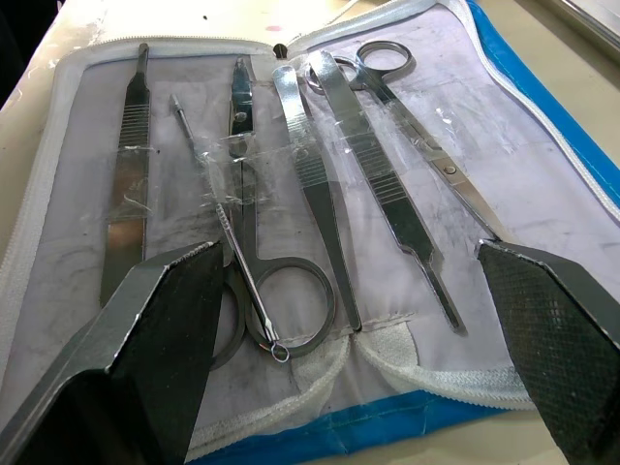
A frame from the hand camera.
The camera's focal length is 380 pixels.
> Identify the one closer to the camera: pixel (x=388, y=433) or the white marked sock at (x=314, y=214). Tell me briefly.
I'd need a view that shows the white marked sock, and this one doesn't.
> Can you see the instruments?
yep
